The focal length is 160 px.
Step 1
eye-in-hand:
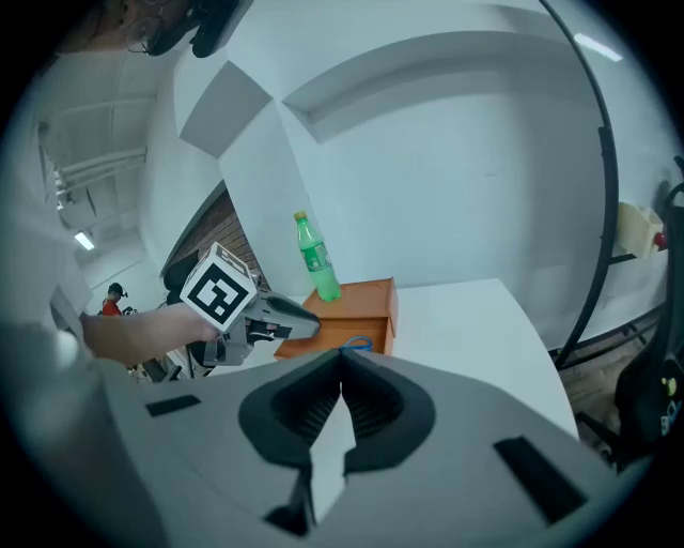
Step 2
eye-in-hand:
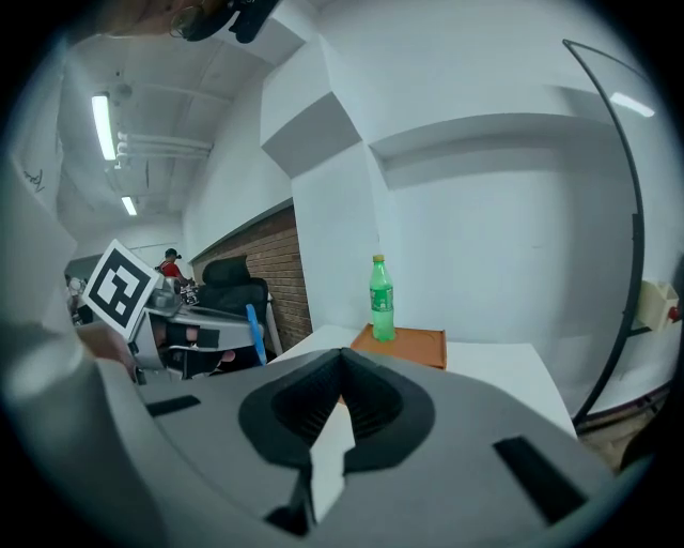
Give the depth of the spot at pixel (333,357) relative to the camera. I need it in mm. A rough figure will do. 95 millimetres
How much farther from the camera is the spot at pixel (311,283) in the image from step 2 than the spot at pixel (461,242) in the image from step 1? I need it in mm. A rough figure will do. 226 millimetres
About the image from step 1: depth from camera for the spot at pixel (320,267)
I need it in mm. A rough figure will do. 384 millimetres
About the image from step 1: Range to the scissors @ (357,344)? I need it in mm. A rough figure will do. 332 millimetres
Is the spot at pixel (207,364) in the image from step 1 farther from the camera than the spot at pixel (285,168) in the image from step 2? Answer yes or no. no
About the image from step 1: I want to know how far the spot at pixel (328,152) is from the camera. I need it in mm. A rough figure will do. 543 millimetres
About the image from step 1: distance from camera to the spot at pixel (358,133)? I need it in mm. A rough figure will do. 475 millimetres
